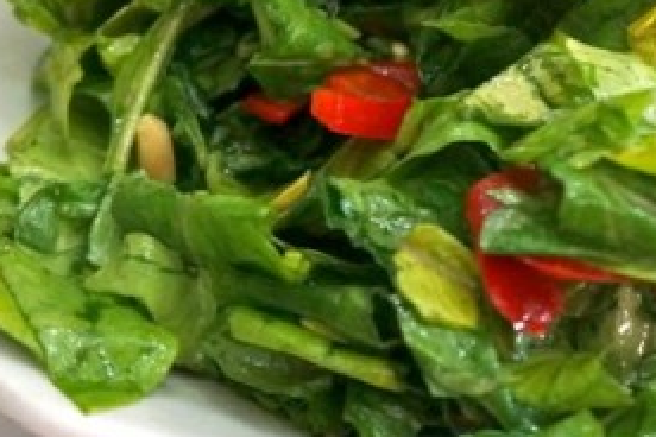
Prompt: please estimate depth for the red pepper slice at (512,271)
[1] 22.4 centimeters
[2] 12.5 centimeters
[3] 71.2 centimeters
[4] 39.9 centimeters
Response: 4

Prompt: Depth comparison between point (117,217) and point (8,51): which is farther?
[1] point (117,217)
[2] point (8,51)
Response: 2

Prompt: Quick one: depth of point (172,274)?
[1] 71.9 centimeters
[2] 42.2 centimeters
[3] 122.6 centimeters
[4] 208.9 centimeters
Response: 2

Prompt: Depth to point (571,3), please.
[1] 45.7 centimeters
[2] 64.9 centimeters
Response: 1

